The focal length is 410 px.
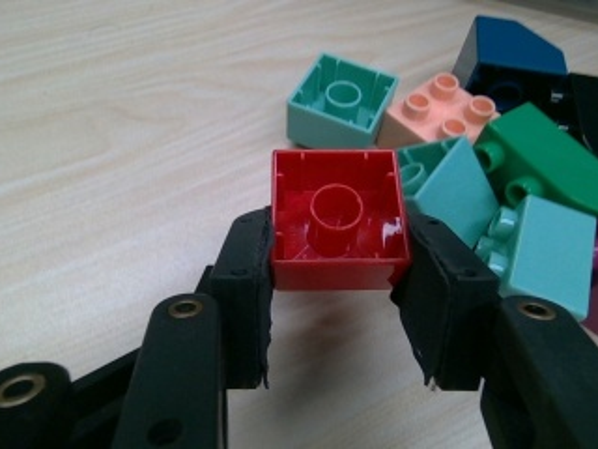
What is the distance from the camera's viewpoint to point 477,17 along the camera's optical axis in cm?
15.9

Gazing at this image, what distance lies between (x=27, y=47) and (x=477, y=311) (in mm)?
222

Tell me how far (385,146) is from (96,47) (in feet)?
0.474

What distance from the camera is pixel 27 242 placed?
13.8cm

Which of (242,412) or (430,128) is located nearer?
(242,412)

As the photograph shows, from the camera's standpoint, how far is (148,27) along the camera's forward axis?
200mm

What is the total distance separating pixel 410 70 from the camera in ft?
0.617

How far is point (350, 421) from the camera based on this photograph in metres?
0.112

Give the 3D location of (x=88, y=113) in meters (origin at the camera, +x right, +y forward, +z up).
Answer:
(-0.088, 0.170, 0.047)

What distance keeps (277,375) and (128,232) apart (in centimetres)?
7.1

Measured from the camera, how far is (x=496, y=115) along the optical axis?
5.75 inches

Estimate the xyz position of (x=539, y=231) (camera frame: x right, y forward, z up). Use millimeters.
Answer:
(64, 107, -2)

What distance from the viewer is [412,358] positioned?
12.1cm

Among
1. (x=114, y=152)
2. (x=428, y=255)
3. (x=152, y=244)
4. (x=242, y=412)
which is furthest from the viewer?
(x=114, y=152)

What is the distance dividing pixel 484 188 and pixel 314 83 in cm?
7.4

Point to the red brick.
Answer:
[335,219]

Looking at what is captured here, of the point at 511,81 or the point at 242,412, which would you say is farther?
the point at 511,81

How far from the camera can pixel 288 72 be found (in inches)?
7.30
